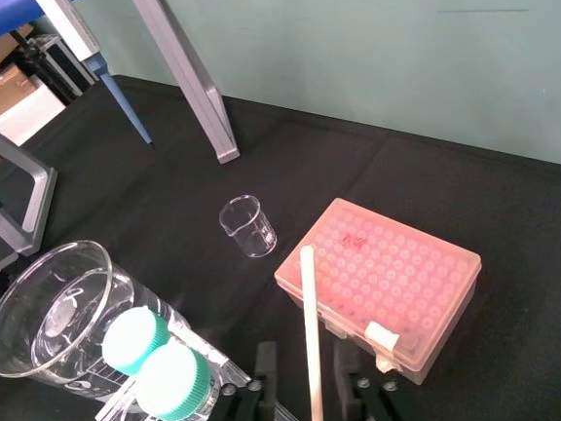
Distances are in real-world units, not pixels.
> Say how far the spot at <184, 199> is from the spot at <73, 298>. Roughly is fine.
20 cm
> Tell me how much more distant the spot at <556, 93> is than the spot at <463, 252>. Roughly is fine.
31 cm
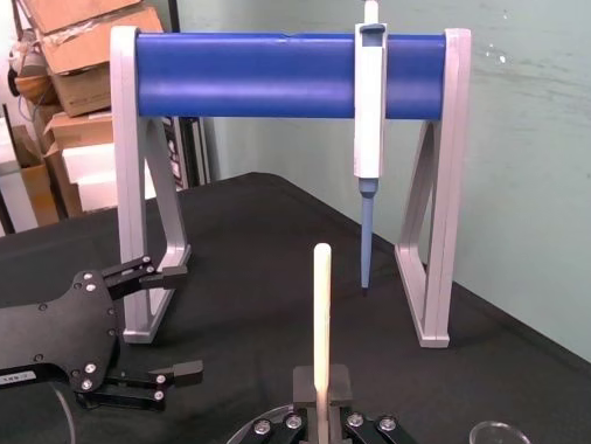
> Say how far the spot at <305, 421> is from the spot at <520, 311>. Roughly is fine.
76 cm
